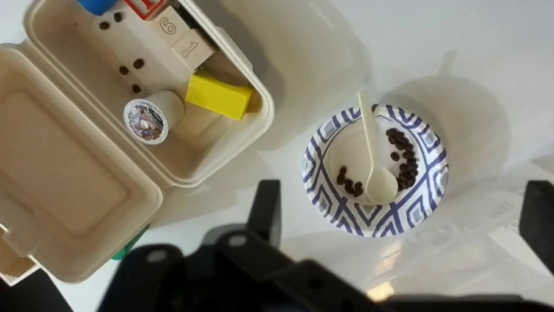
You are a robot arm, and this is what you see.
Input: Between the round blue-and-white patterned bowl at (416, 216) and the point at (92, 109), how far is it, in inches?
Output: ~14.1 in.
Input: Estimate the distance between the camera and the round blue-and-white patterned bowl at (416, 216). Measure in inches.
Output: ~18.4 in.
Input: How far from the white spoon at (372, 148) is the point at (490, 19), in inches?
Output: ~6.7 in.
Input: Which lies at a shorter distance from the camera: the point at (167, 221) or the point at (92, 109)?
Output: The point at (92, 109).
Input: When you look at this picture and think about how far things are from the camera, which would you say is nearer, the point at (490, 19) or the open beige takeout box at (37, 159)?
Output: The point at (490, 19).
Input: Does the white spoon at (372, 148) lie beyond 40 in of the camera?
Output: No.
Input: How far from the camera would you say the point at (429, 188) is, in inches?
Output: ~18.2 in.
